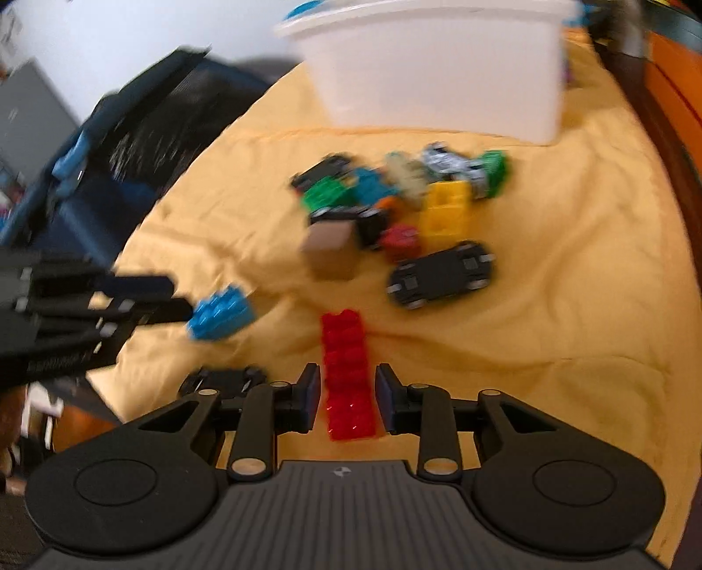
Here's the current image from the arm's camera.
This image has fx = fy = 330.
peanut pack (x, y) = no peanut pack in view
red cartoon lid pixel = can't see any red cartoon lid
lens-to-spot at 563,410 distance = 15cm
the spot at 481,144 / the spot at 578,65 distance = 21cm
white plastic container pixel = 439,66
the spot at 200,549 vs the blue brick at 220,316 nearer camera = the spot at 200,549
